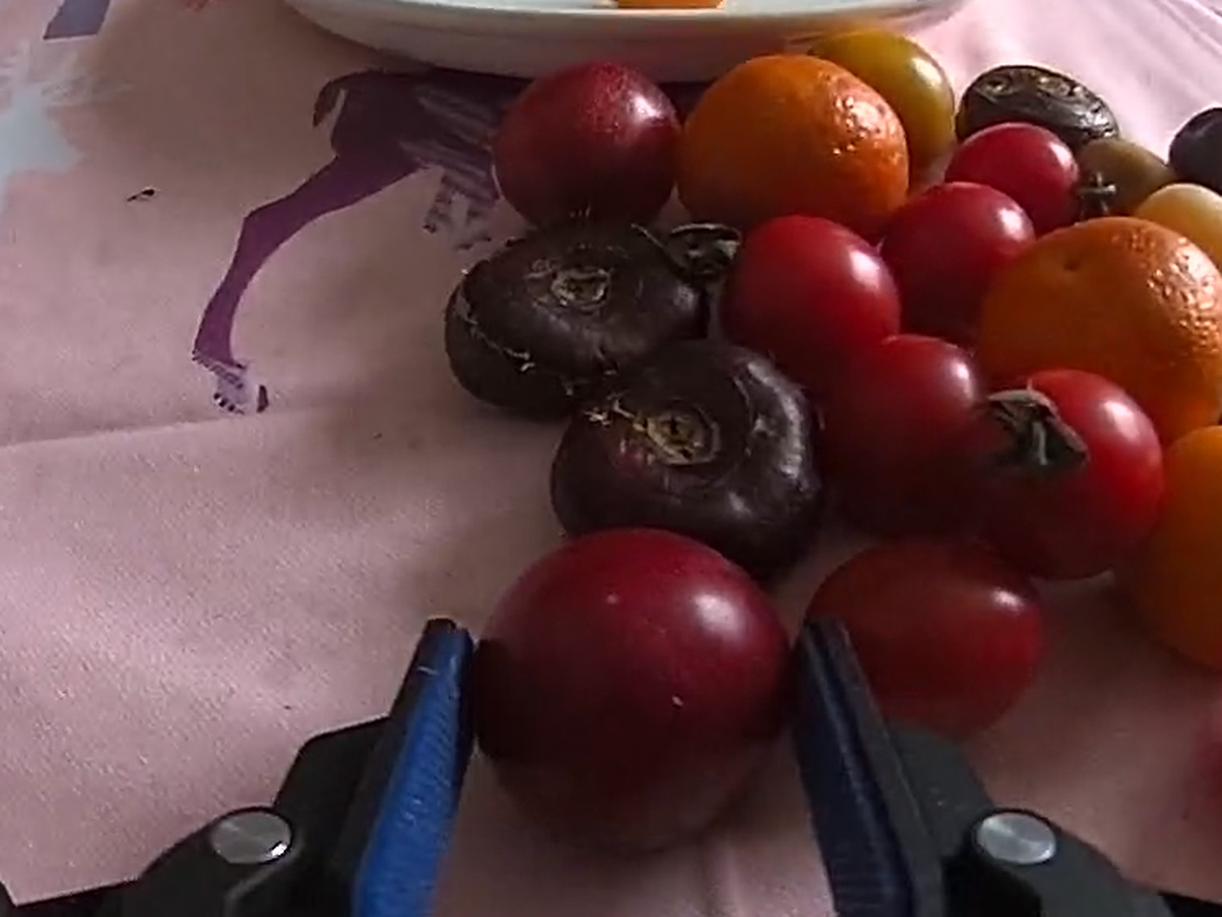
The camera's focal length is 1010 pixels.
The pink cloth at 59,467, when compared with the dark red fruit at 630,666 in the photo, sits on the left.
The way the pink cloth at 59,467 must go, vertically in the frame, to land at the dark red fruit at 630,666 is down.
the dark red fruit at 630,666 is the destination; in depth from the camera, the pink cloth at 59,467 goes closer
